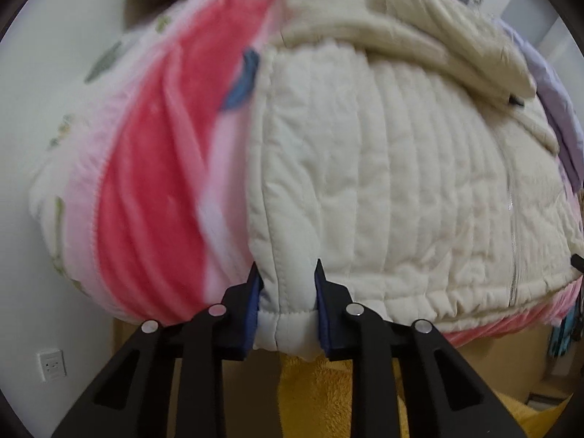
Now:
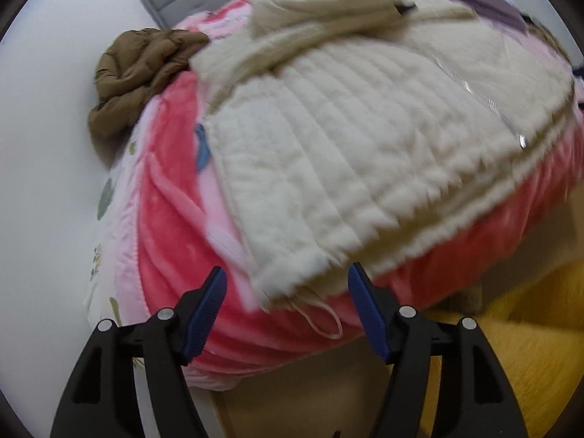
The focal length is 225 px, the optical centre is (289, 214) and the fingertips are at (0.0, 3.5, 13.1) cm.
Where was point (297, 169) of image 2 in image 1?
[340, 203]
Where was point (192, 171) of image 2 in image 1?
[215, 103]
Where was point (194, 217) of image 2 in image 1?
[190, 167]
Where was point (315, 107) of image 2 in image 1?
[397, 134]
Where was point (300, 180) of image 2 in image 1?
[336, 220]
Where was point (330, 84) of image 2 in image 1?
[422, 122]
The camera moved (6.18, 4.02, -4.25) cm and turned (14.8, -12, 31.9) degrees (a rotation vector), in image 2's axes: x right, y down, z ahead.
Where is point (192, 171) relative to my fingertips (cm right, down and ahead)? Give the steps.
Match in image 1: (215, 103)
Lens distortion: noticeable, but triangulation still works here
Corrected for the turn = (215, 103) rotated by (-14.8, 12, -31.9) degrees = (239, 206)
Parallax in x = 239 - 192 = 47 px
Pixels from centre = 239 - 289 = -50 px
Depth = (focal length × move right - pixels from centre × move ahead) / parallax = (225 × 6.18 - (-50) × (-4.25)) / 47 = (1390.5 - 212.5) / 47 = 1178 / 47 = 25.1 cm
Right of the camera ≈ -11.7 cm
Down from the camera ≈ -5.2 cm
Offset = (right, down, depth) - fingertips = (-11.7, -5.2, 25.1) - (0.0, 3.5, 13.1) = (-11.7, -8.7, 12.0) cm
Is that point where the fingertips would close? no
